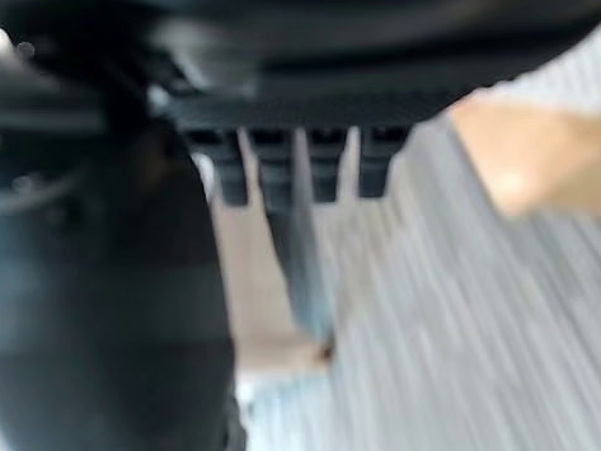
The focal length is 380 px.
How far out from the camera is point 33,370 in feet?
0.22

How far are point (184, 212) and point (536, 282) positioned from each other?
0.82m

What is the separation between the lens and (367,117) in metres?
0.10

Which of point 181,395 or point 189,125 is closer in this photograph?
point 181,395

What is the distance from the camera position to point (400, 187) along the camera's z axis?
1184mm

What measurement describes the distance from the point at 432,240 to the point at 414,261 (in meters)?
0.10

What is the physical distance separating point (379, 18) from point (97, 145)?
52 millimetres

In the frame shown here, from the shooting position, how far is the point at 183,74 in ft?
0.24

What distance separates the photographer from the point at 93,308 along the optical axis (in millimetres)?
67

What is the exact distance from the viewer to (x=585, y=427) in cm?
63.4

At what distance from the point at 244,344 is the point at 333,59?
4.485ft

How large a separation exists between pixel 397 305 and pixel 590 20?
1165 mm

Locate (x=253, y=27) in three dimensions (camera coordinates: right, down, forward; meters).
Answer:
(-0.008, -0.032, 0.062)

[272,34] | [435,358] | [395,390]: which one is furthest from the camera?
[395,390]

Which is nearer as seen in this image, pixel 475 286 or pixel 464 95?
pixel 464 95

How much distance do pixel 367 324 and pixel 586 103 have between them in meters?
1.12

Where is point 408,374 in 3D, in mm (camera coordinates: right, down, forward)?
(310, 424, 1100)

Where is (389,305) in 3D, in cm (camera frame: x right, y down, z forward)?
(28.2, 25.2, 120.5)

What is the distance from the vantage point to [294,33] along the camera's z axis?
0.06 metres

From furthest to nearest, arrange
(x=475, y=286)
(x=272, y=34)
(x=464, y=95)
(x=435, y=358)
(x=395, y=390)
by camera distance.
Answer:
(x=395, y=390) → (x=435, y=358) → (x=475, y=286) → (x=464, y=95) → (x=272, y=34)

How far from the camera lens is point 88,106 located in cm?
6.6

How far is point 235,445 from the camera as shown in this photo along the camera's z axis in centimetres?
9.8

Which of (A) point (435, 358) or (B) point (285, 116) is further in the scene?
(A) point (435, 358)
